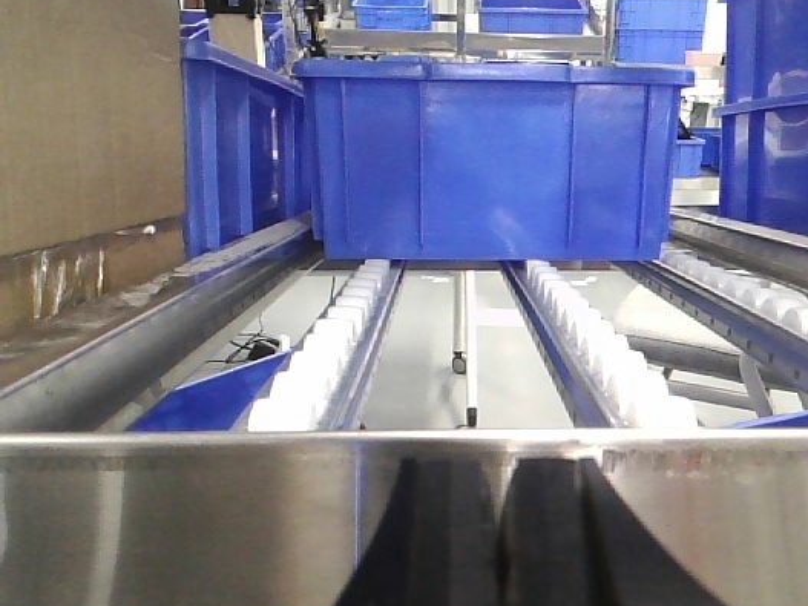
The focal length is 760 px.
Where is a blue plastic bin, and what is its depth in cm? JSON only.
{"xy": [440, 160], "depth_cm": 67.7}
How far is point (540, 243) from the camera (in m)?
0.707
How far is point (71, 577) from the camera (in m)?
0.191
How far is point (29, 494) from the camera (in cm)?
19.5
